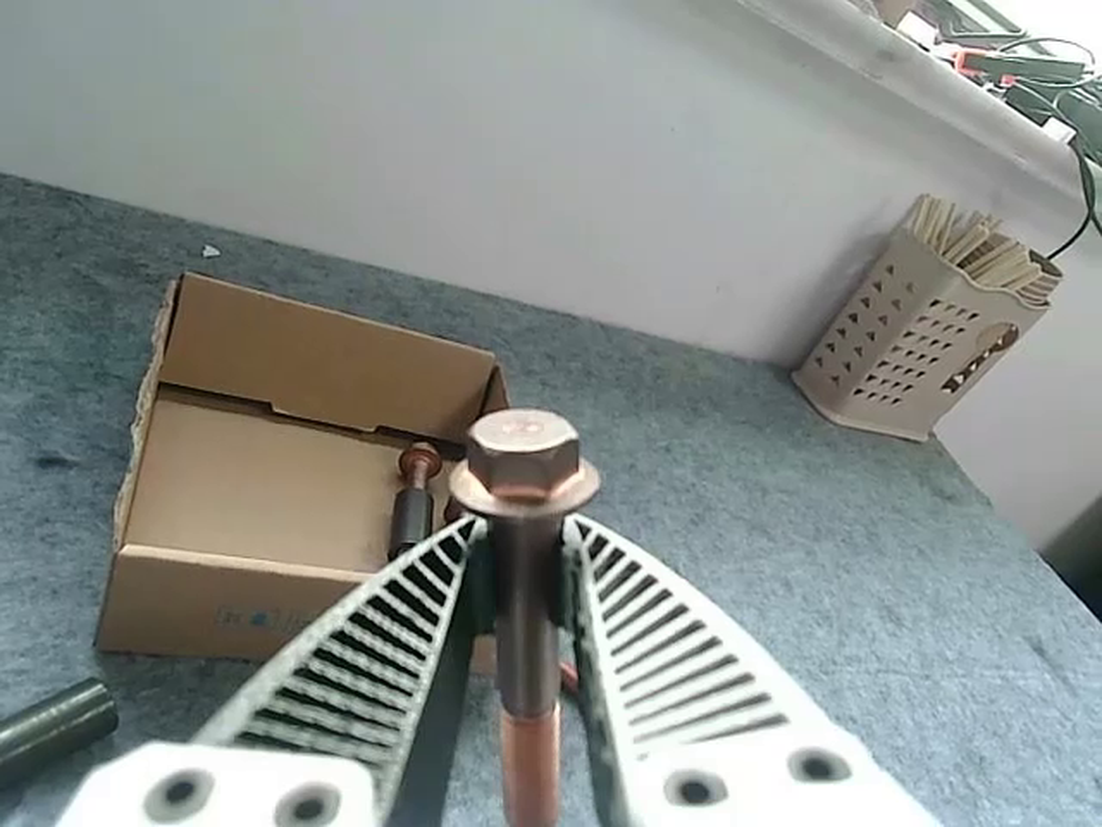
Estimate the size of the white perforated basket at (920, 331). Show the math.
Real size ≈ 15.4 cm
Edges: (857, 428), (966, 276)
Size in the image = √((966 − 857)² + (428 − 276)²) = 187 px
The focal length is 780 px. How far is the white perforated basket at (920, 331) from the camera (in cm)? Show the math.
Distance from the camera = focal length × real size ÷ size in the image = 780 × 15.4 ÷ 187 = 64.2 cm
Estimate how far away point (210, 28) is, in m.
0.399
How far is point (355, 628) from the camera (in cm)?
10.1
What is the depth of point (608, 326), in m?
0.611
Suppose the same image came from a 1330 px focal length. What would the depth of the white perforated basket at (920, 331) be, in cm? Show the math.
Distance from the camera = focal length × real size ÷ size in the image = 1330 × 15.4 ÷ 187 = 109.5 cm
